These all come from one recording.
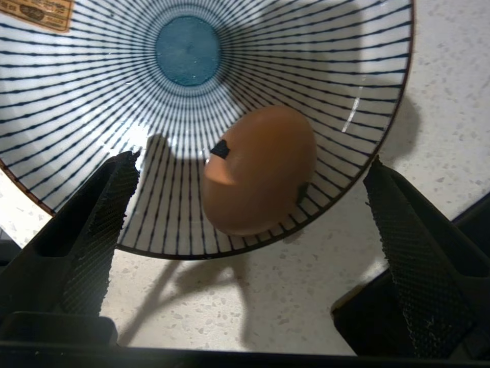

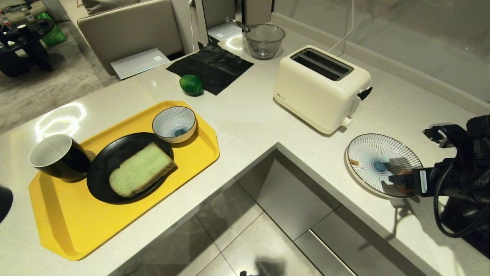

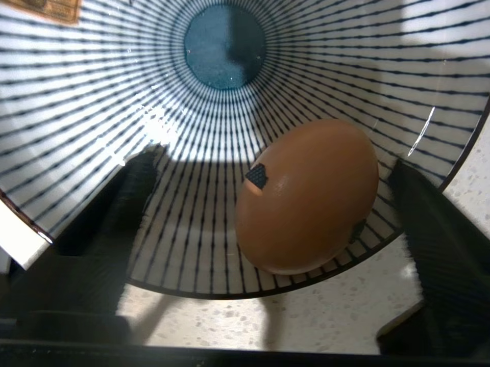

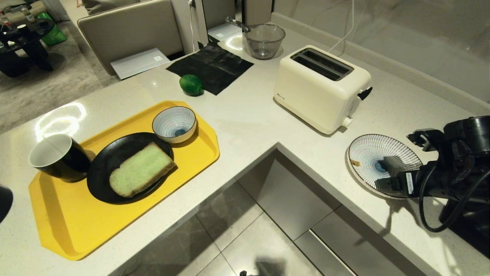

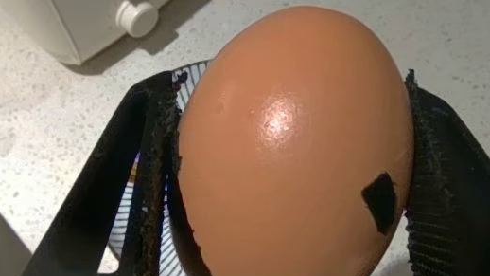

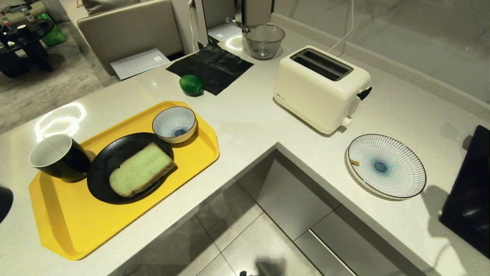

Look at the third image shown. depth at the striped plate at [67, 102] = 0.12 metres.
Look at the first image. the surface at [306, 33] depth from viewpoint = 0.15 metres.
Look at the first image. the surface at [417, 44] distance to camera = 0.17 metres.
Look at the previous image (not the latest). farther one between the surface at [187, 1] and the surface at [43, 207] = The surface at [187, 1].
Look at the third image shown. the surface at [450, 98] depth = 0.11 metres.
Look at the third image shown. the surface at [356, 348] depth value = 0.18 metres.
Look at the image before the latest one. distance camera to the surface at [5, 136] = 0.46 metres.
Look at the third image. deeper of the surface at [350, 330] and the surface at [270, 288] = The surface at [350, 330].
